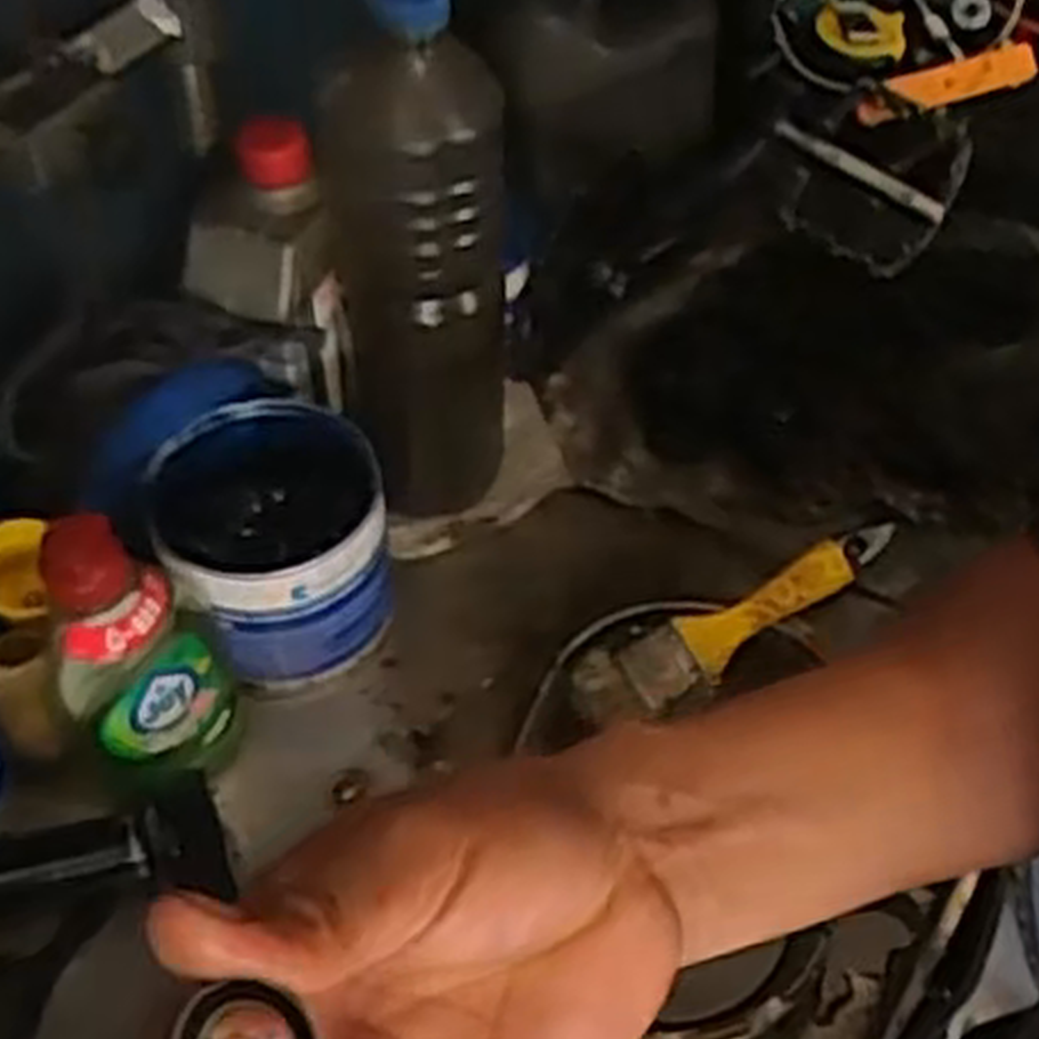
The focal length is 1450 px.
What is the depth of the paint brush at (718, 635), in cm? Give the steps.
Edge pixels: (568, 693), (890, 541)
Real size parallel to the image plane ≈ 16.3 cm
Apparent size = √((890 − 568)² + (693 − 541)²) = 356 px
Depth = focal length × real size / apparent size = 1450 × 16.3 / 356 = 66.4 cm
